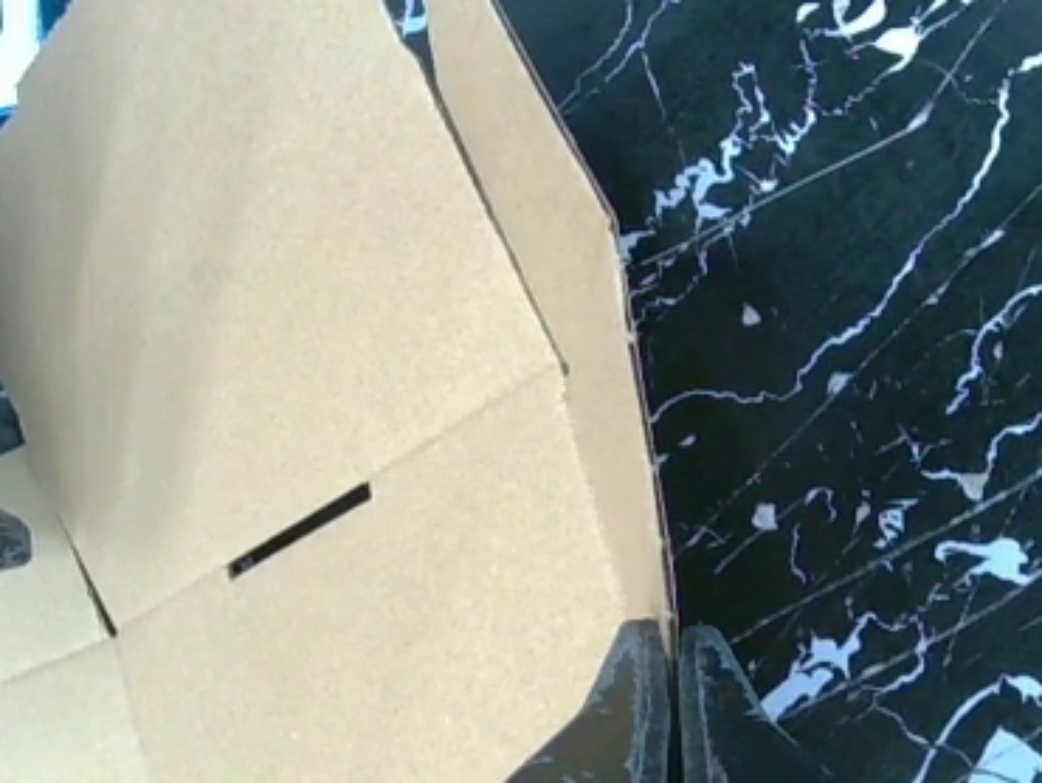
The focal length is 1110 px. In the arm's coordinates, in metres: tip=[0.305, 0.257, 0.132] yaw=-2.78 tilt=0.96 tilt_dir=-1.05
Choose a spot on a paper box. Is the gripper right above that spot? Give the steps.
Paper box: at (254, 378)
Going straight down, the gripper lands at: (787, 618)
Gap right in the image: about -0.116 m
Gap up in the image: about 0.056 m
Image right, in the arm's axes = (cos(yaw), sin(yaw)) = (cos(-2.78), sin(-2.78)) = (-0.935, -0.354)
Image up, in the arm's axes = (-sin(yaw), cos(yaw)) = (0.354, -0.935)
Move = gap right * image right + gap up * image up = -0.116 * (-0.935, -0.354) + 0.056 * (0.354, -0.935) = (0.128, -0.011) m
New position = tip + move = (0.305, 0.257) + (0.128, -0.011) = (0.433, 0.246) m
Distance to move = sqrt(0.128^2 + (-0.011)^2) = 0.128 m
Lined up (within 0.02 m)? 0.128 >= 0.02, so no
